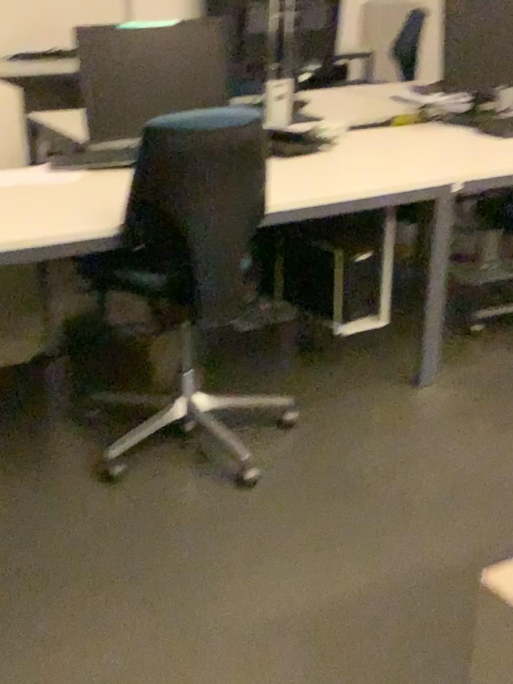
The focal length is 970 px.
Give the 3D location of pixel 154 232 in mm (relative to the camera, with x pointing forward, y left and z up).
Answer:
(2627, 279, 298)

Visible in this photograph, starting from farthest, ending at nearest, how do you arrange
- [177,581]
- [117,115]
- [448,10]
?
[448,10] → [117,115] → [177,581]

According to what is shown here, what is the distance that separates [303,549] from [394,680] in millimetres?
495

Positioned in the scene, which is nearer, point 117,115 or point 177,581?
point 177,581

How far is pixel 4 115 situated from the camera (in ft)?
10.5

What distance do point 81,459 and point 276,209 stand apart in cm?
94

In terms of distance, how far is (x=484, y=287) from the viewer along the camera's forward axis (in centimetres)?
413

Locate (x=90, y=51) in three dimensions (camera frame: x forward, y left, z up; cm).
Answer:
(311, 54, 94)

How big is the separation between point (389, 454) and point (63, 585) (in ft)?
3.53

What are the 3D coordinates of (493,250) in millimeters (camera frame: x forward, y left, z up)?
(4355, -1060, 407)

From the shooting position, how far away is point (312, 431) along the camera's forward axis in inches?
119

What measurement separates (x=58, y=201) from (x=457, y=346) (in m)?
1.65

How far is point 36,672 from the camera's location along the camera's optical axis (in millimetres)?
2009

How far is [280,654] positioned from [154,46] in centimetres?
202

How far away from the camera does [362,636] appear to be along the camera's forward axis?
2.13m

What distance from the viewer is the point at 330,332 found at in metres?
3.50

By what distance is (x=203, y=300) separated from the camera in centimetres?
261

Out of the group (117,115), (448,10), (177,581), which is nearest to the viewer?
(177,581)

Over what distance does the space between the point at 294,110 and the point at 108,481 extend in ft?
5.91

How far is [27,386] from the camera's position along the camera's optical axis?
332 centimetres

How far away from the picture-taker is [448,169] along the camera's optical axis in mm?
3170
